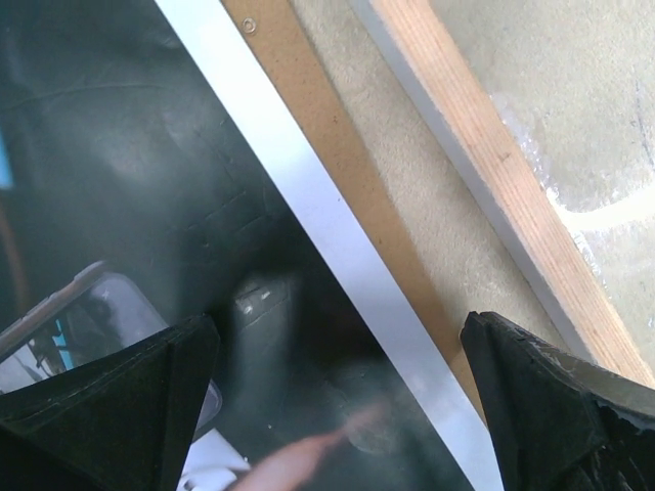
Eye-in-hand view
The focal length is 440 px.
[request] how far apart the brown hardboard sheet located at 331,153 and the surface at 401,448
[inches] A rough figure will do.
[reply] approximately 4 in
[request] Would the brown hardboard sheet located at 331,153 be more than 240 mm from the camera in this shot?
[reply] no
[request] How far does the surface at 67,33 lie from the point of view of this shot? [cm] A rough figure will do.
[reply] approximately 14 cm
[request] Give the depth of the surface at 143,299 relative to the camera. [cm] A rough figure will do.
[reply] approximately 15 cm
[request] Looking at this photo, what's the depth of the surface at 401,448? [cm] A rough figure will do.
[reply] approximately 16 cm
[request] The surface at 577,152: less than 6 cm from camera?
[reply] no
